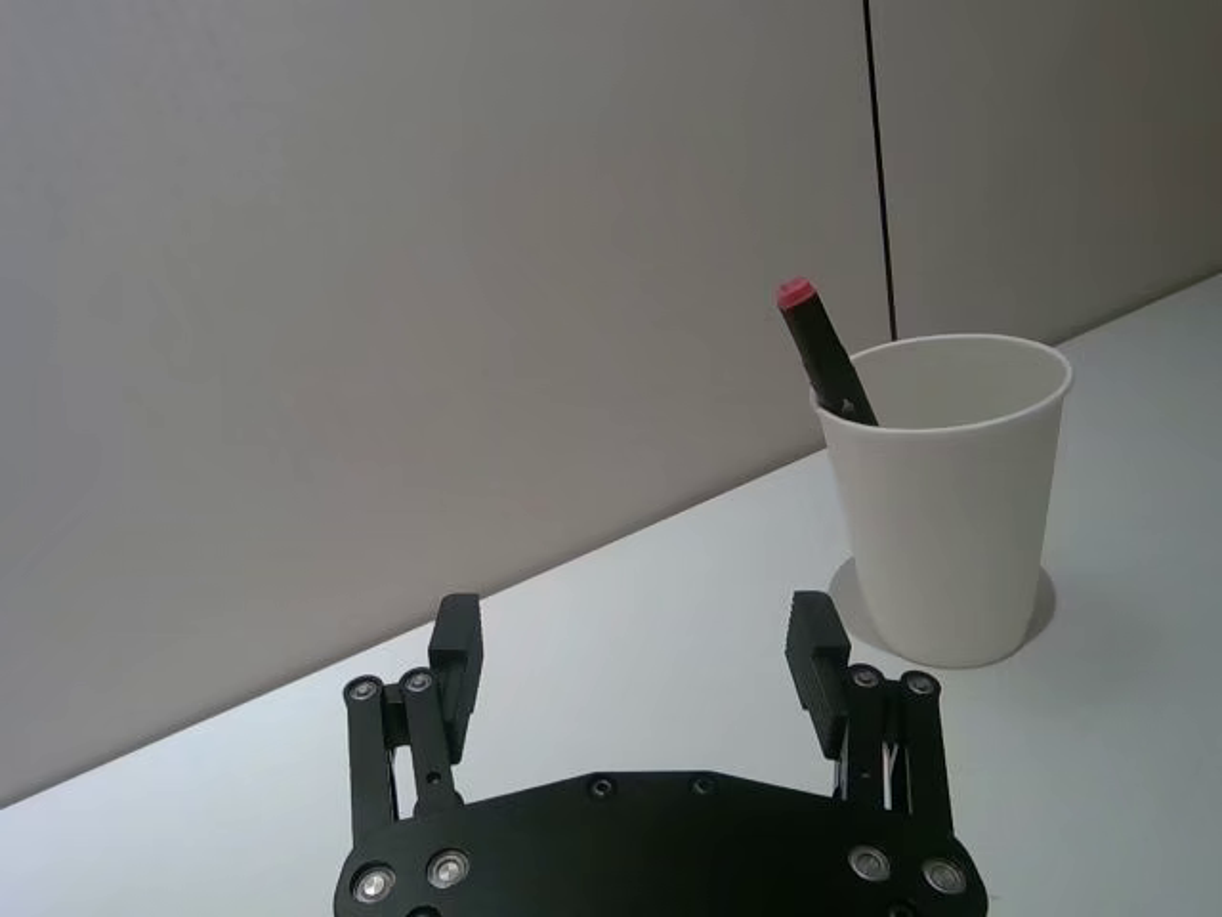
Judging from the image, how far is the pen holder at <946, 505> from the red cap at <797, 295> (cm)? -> Approximately 8.7 centimeters.
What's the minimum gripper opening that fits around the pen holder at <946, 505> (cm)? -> About 7.3 centimeters.
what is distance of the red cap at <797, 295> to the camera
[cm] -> Its depth is about 25.4 centimeters.
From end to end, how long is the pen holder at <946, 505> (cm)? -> 13.2 centimeters, roughly.
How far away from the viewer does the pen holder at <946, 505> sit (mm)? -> Estimated at 252 millimeters.
